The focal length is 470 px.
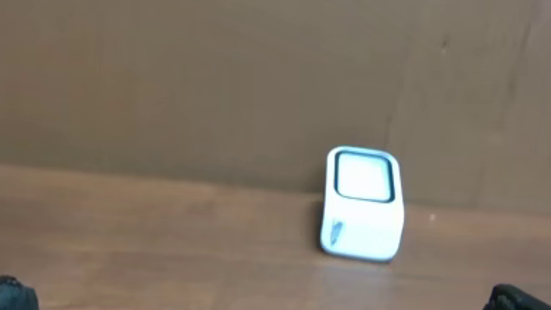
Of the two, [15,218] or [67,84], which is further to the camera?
[67,84]

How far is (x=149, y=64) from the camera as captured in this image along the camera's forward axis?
626 millimetres

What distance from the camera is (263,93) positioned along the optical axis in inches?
25.06

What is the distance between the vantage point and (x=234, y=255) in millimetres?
534

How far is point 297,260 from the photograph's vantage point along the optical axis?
542mm

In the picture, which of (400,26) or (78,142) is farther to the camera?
(78,142)

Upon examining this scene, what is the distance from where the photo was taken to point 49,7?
599 millimetres

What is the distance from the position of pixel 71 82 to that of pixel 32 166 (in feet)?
0.514

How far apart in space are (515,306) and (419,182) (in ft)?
2.031

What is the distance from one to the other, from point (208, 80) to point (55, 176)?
0.848ft

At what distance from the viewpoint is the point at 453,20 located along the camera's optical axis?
58.8 centimetres

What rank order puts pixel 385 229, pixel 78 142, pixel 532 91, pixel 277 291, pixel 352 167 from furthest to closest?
pixel 78 142 → pixel 532 91 → pixel 352 167 → pixel 385 229 → pixel 277 291

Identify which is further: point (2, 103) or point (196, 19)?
point (2, 103)

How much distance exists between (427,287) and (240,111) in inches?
12.73

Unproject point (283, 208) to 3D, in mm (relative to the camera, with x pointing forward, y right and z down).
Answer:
(643, 10, 72)

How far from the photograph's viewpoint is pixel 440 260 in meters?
0.571

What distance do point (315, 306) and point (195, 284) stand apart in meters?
0.124

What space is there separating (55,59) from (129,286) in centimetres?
34.5

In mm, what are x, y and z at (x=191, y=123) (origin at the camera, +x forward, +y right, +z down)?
(660, -120, -45)

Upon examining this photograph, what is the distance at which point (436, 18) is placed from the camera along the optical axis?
1.924 ft

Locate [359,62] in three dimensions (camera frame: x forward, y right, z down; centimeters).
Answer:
(61.3, 10.9, -12.1)

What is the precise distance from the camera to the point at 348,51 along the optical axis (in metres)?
0.608

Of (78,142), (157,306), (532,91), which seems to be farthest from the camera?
(78,142)
